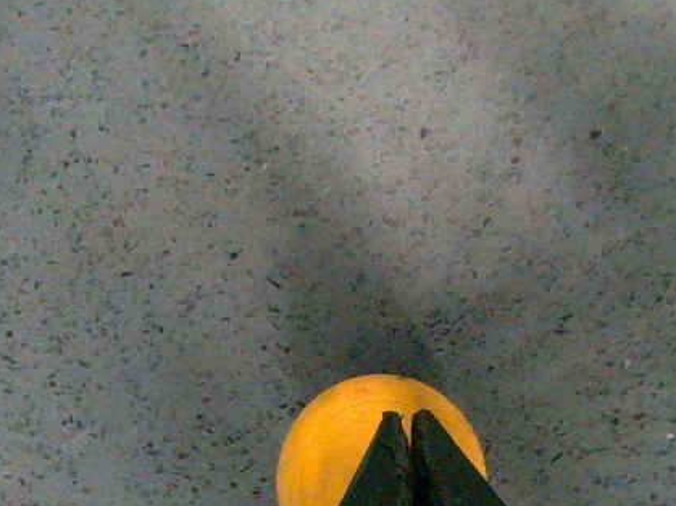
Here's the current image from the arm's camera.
The button at (321, 469) appears at a camera distance of 11 cm.
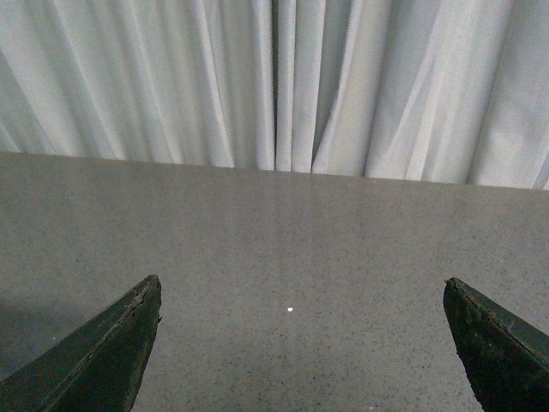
The curtain at (274, 77) appears at a camera distance of 59 cm.
